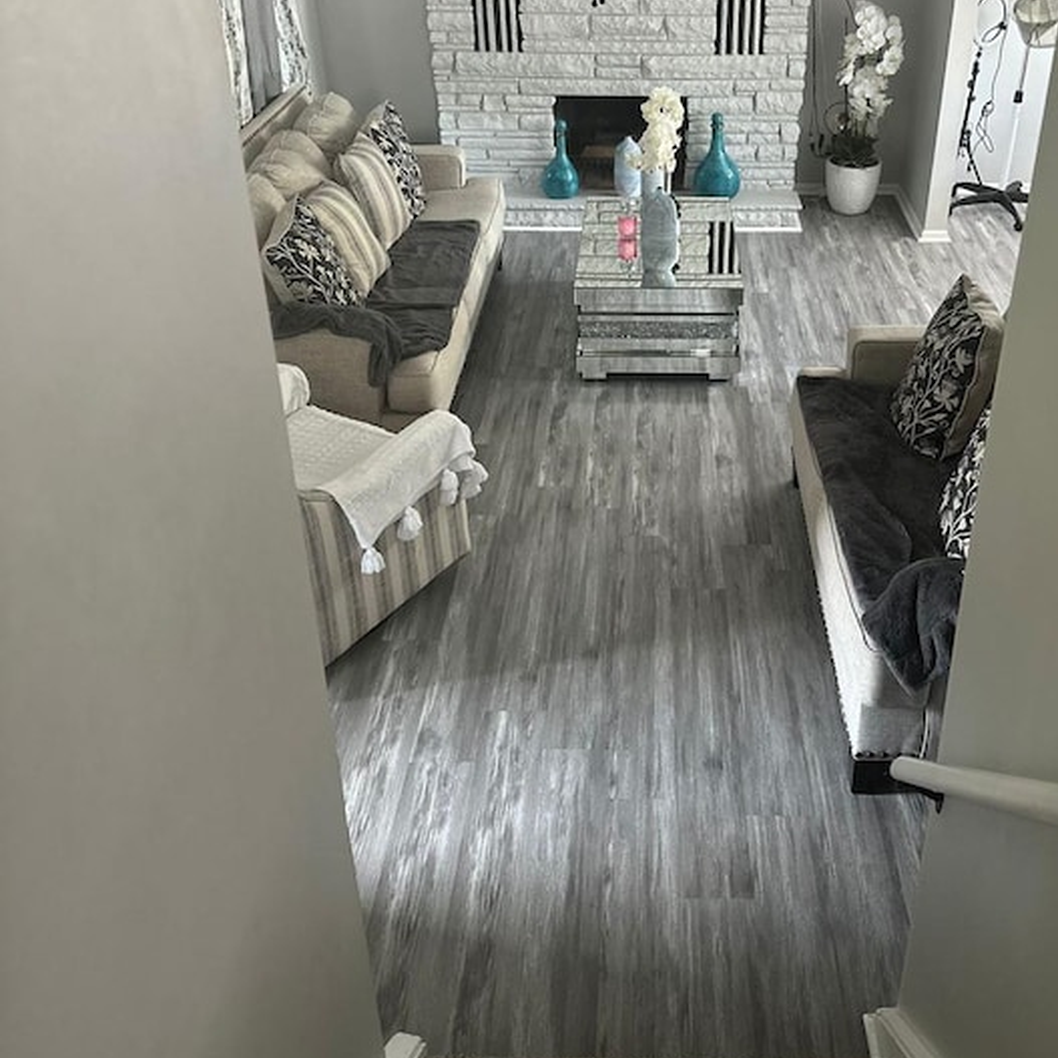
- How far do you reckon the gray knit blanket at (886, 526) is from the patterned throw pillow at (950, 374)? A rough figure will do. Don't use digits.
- Two feet
